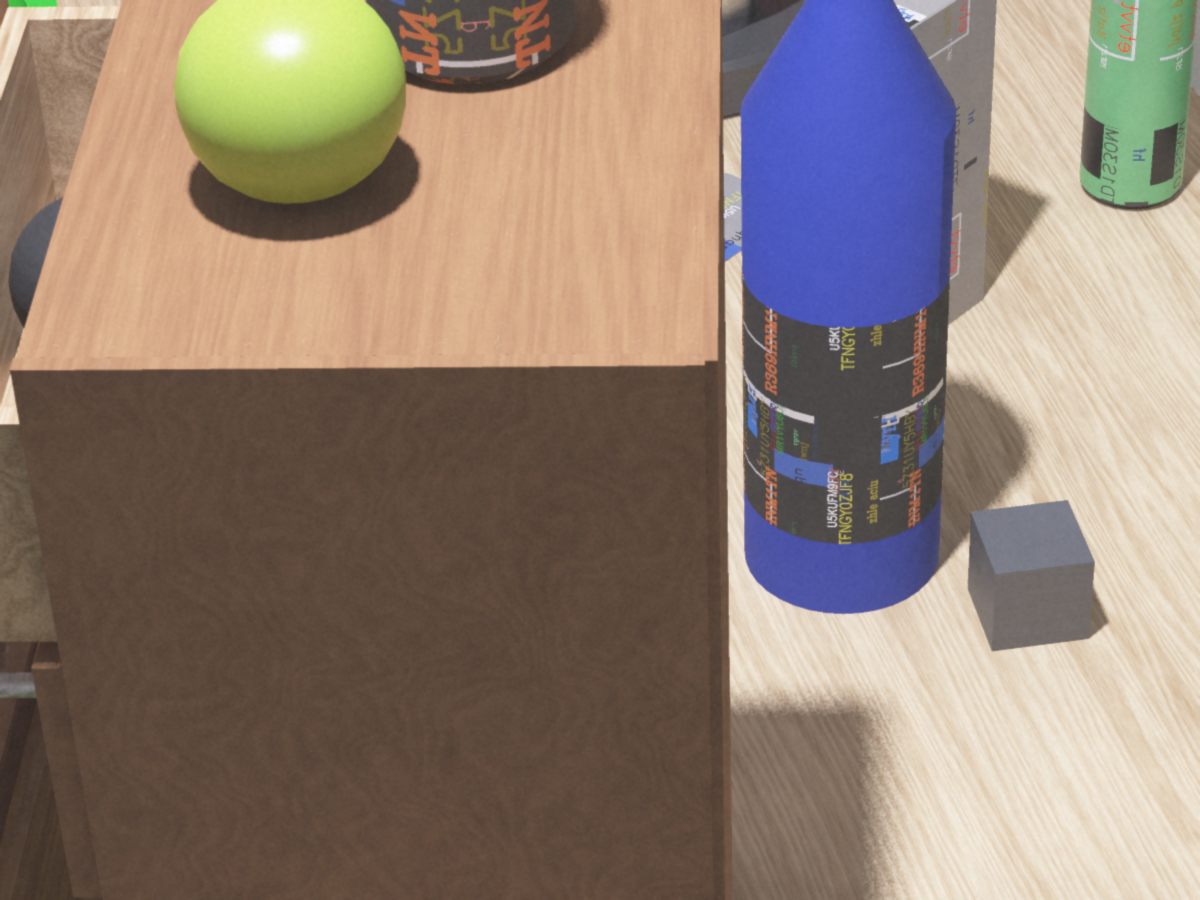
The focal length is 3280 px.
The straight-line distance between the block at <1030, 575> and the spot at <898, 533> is 6 cm.
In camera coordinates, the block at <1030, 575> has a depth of 140 cm.
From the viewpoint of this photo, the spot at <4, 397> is 105 cm away.
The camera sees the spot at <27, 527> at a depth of 93 cm.
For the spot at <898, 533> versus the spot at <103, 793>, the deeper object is the spot at <898, 533>.
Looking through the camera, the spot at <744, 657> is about 143 cm away.
